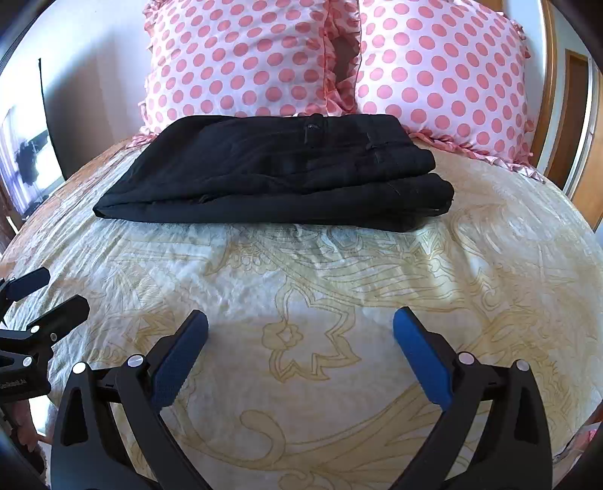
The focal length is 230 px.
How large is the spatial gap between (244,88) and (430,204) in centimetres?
37.3

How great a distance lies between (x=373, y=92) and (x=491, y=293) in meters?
0.369

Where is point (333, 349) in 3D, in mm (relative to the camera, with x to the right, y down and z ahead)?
(16, 51, 107)

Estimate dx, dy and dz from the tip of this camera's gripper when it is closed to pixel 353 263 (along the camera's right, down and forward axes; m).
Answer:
(0.032, -0.026, 0.018)

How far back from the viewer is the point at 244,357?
0.342 ft

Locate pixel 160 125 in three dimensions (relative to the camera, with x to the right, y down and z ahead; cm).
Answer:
(-31.5, -27.1, 40.1)

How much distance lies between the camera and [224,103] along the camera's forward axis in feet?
1.175

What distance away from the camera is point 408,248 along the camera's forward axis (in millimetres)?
156

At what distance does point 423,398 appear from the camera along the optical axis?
83mm

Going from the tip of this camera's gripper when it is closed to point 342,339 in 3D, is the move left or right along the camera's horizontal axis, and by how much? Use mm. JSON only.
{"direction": "right", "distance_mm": 20}

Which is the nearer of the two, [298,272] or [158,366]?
[158,366]

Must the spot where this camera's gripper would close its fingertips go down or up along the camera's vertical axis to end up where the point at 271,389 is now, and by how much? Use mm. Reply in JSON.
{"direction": "down", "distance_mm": 30}

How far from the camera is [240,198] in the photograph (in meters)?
0.159

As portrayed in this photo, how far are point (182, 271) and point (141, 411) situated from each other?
0.112m

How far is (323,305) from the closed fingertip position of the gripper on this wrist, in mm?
12

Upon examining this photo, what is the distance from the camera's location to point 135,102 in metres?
0.467

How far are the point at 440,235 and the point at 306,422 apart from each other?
0.496ft

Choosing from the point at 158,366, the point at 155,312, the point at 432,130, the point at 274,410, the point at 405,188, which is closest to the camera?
the point at 158,366

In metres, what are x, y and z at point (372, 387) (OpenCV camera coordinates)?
(0.033, 0.066, 0.091)

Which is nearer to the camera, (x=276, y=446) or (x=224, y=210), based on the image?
(x=276, y=446)

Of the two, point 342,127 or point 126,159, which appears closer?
point 342,127

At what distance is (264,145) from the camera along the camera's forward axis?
8.36 inches

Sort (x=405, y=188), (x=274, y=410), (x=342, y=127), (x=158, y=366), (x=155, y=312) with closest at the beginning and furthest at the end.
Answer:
(x=158, y=366), (x=274, y=410), (x=155, y=312), (x=405, y=188), (x=342, y=127)

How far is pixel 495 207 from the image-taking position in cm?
19.7

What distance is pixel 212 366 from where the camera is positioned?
9.9 centimetres

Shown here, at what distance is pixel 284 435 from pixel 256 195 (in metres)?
0.147

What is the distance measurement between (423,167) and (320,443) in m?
0.190
